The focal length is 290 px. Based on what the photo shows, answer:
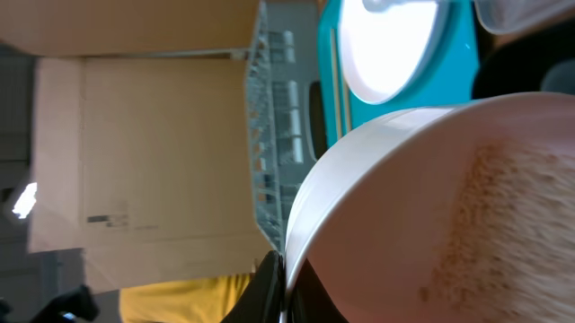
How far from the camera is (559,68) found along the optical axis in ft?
0.523

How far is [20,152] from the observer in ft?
7.862

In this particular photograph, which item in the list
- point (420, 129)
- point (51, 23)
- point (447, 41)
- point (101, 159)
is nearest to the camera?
point (420, 129)

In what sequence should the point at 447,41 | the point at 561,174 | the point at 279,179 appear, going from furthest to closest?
the point at 279,179, the point at 447,41, the point at 561,174

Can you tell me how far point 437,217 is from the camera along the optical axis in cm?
13.4

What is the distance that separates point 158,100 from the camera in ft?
3.467

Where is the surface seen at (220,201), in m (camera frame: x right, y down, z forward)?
(-0.236, 0.151, 1.070)

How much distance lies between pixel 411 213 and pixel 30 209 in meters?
1.226

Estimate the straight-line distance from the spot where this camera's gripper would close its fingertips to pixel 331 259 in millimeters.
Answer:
35

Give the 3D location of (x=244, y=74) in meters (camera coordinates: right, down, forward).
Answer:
(-0.155, -0.330, 1.123)

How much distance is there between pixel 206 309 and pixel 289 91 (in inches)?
34.83

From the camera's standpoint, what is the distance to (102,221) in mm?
996

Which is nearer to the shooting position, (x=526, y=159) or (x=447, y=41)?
(x=526, y=159)

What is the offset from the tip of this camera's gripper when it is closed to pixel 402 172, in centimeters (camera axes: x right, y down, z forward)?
(4.9, -3.0, 2.4)

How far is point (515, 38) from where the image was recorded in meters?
0.190

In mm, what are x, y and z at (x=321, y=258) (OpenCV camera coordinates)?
(15, 41, 120)

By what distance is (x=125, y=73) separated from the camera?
1042 millimetres

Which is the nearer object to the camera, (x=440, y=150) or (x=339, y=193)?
(x=339, y=193)

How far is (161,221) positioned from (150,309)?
306mm

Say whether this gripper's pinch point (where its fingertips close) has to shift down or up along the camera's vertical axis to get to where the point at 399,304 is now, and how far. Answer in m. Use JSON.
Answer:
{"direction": "down", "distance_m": 0.032}

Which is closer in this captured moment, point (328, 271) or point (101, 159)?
point (328, 271)

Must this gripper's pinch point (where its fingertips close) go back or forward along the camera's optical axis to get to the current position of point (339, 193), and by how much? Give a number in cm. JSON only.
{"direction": "back", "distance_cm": 2.2}

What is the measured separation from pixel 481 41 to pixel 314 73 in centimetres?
35.2

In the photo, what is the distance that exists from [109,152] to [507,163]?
1140 millimetres

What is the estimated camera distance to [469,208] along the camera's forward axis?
13.0 cm

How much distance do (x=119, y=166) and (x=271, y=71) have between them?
29.98 inches

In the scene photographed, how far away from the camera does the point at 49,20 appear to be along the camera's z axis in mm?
766
